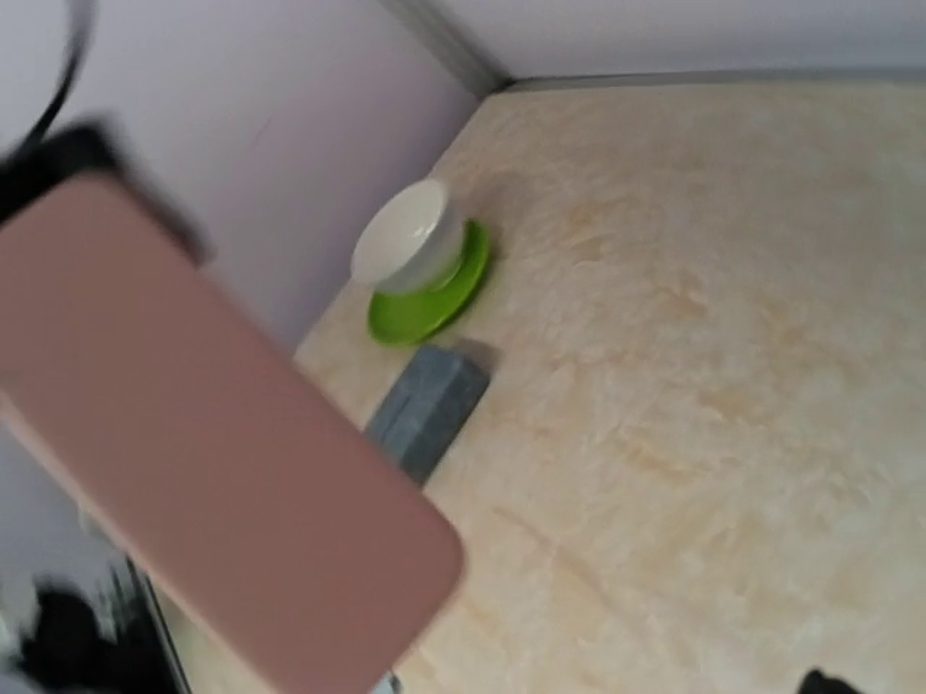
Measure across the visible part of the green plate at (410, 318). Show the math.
Physical span ≈ 14.3 cm
Edge pixels: (373, 338), (490, 248)
Apparent span = √((490 − 373)² + (338 − 248)²) = 148 px
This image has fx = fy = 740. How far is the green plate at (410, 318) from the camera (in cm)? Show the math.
Distance from the camera = focal length × physical span ÷ apparent span = 740 × 14.3 ÷ 148 = 71.5 cm
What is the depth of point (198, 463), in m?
0.187
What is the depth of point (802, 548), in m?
0.345
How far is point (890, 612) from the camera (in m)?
0.299
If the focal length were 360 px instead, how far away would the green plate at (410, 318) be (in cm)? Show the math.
Distance from the camera = focal length × physical span ÷ apparent span = 360 × 14.3 ÷ 148 = 34.8 cm
